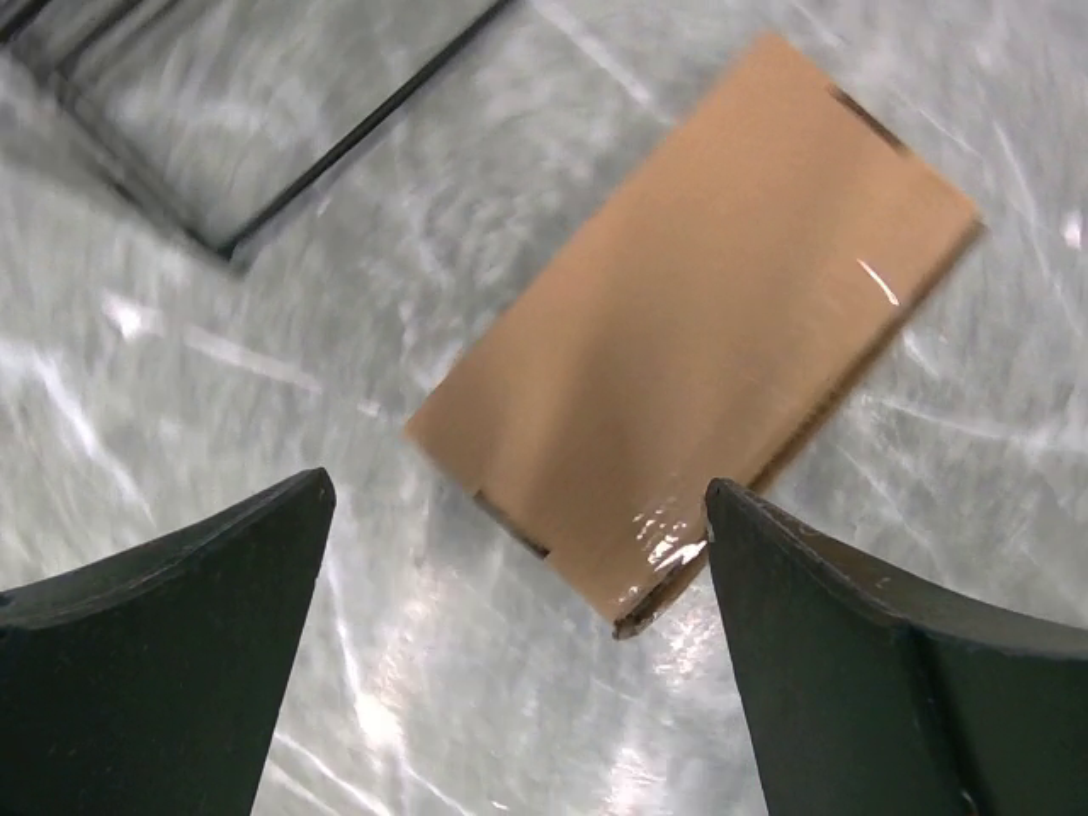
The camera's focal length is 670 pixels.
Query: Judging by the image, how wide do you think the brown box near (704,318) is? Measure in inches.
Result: approximately 3.8 inches
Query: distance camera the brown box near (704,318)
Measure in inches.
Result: approximately 8.4 inches
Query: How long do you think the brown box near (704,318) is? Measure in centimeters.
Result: approximately 17.7 centimeters
